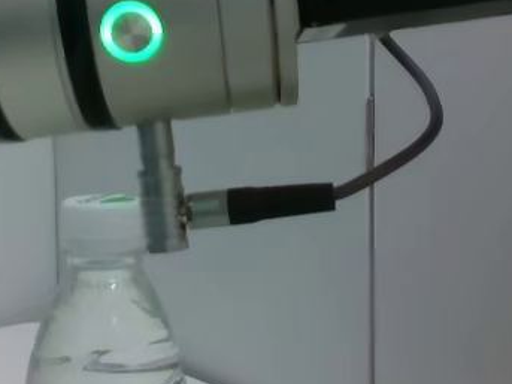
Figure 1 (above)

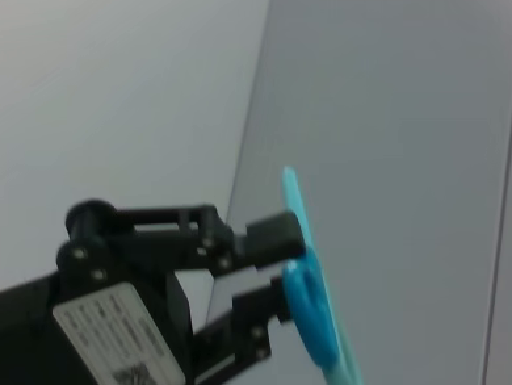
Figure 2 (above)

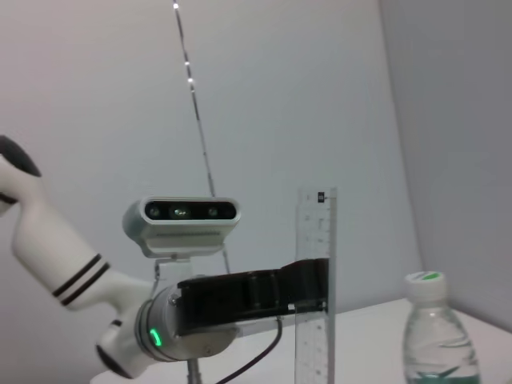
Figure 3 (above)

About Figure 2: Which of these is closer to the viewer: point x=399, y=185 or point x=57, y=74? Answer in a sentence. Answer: Out of point x=399, y=185 and point x=57, y=74, closest to the camera is point x=399, y=185.
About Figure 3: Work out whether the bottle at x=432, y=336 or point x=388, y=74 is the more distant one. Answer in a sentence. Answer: Of the bottle at x=432, y=336 and point x=388, y=74, the one with the larger depth is point x=388, y=74.
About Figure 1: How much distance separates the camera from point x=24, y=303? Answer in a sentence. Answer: The distance from the camera to point x=24, y=303 is 850 millimetres.
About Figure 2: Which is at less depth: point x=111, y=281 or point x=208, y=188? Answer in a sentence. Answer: Between point x=208, y=188 and point x=111, y=281, the nearer to the camera turns out to be point x=111, y=281.
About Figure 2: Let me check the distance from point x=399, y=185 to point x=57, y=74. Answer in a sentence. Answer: The direct distance between point x=399, y=185 and point x=57, y=74 works out to 375 millimetres.
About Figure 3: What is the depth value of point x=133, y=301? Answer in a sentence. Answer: The estimated depth of point x=133, y=301 from the camera is 457 millimetres.
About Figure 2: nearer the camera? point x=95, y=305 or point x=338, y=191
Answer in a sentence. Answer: Checking point x=95, y=305 against point x=338, y=191, the one with less depth is point x=95, y=305.
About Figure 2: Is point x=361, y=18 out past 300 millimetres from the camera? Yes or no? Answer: yes
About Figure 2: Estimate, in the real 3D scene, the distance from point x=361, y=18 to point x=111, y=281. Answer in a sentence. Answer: The distance separating point x=361, y=18 and point x=111, y=281 is roughly 596 millimetres.
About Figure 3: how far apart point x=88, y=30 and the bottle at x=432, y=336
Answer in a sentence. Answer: Between point x=88, y=30 and the bottle at x=432, y=336, the distance is 695 millimetres.
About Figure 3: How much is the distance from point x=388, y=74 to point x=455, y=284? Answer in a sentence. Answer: Going straight from point x=388, y=74 to point x=455, y=284 covers 393 millimetres.
